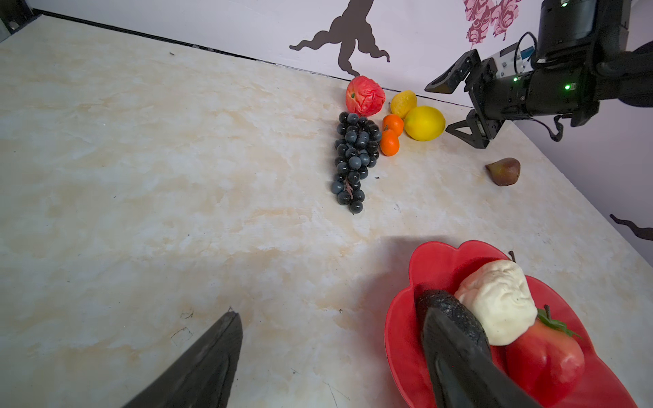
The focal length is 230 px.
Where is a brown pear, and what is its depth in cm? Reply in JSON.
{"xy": [503, 171], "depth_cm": 44.5}
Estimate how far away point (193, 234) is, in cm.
24.0
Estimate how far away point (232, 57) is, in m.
0.459
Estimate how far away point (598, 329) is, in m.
0.324
